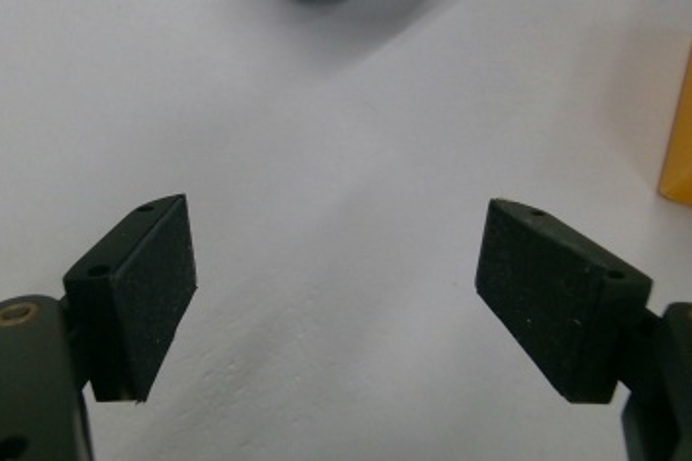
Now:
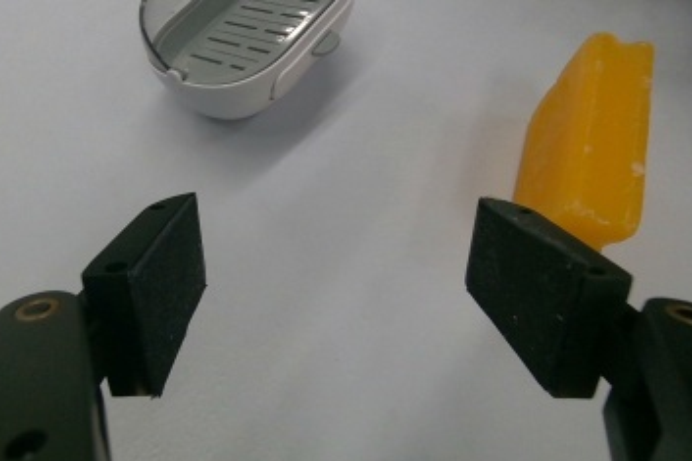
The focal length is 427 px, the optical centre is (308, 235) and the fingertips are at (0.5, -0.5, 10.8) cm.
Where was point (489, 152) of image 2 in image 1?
[642, 66]
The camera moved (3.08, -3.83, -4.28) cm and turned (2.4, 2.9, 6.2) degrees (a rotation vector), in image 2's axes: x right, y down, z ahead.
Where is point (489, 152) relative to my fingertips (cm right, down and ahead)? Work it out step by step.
Match in image 1: (642, 66)
Lens distortion: small
Without the rotation = (642, 66) rotated by (-2.4, -2.9, -6.2) degrees = (585, 60)
Shift in x = 585 − 489 = 96 px
Pixels from centre = 585 − 308 = 277 px
Depth = (focal length × move right − pixels from centre × move ahead) / shift = (427 × 3.08 − 277 × (-4.28)) / 96 = (1315.16 − (-1185.56)) / 96 = 2500.72 / 96 = 26.0 cm
Right of the camera = (x − centre x) × depth / focal length = (489 − 308) × 26.0 / 427 = 11.0 cm
Down from the camera = (y − centre y) × depth / focal length = (152 − 235) × 26.0 / 427 = -5.1 cm
Offset = (right, down, depth) − fingertips = (11.0, -5.1, 26.0) − (0.5, -0.5, 10.8) = (10.5, -4.6, 15.2) cm
Between the fingers? no
